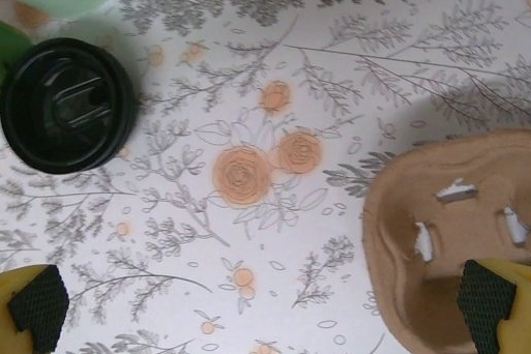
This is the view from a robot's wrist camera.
<question>If someone named the wrong side of the brown pulp carrier located at (473, 231) for the black lid located at (67, 105) from the camera's view, which side would the error say: right or left?</question>
<answer>Right</answer>
<question>If a strip of tape covers one side edge of the picture far enough to hide the brown pulp carrier located at (473, 231) but not the black lid located at (67, 105), which edge is it on: right or left?</question>
<answer>Right</answer>
